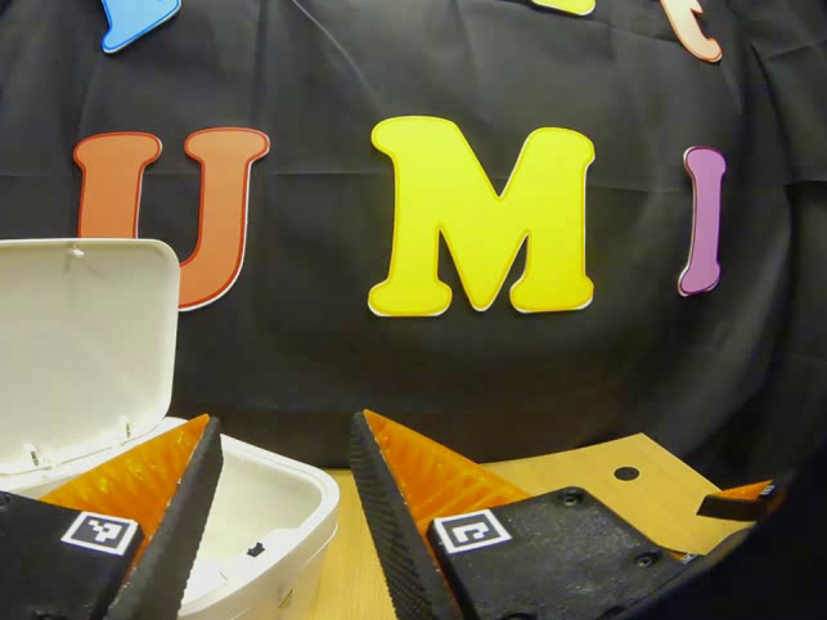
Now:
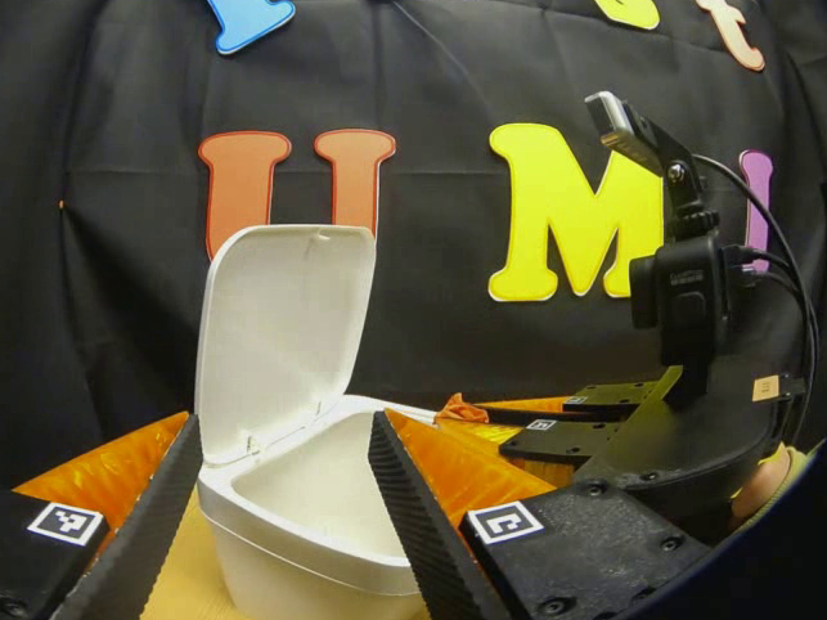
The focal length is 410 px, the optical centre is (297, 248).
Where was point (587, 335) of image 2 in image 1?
[489, 353]
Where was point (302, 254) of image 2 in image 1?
[60, 269]
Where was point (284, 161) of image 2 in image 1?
[155, 163]
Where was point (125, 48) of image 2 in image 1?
[19, 49]
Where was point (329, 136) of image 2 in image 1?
[201, 136]
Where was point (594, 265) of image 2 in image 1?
[498, 276]
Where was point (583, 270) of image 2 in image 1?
[483, 282]
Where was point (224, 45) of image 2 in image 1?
[109, 44]
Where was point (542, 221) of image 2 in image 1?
[432, 227]
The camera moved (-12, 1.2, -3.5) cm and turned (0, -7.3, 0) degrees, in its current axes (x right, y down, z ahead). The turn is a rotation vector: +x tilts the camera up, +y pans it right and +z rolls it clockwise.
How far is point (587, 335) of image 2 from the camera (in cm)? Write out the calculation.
Match in image 1: (489, 353)
Lens distortion: too large to triangulate
Estimated depth ~ 52.5 cm
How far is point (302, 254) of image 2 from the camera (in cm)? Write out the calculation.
Match in image 1: (60, 269)
Lens distortion: too large to triangulate
Estimated depth ~ 27.4 cm
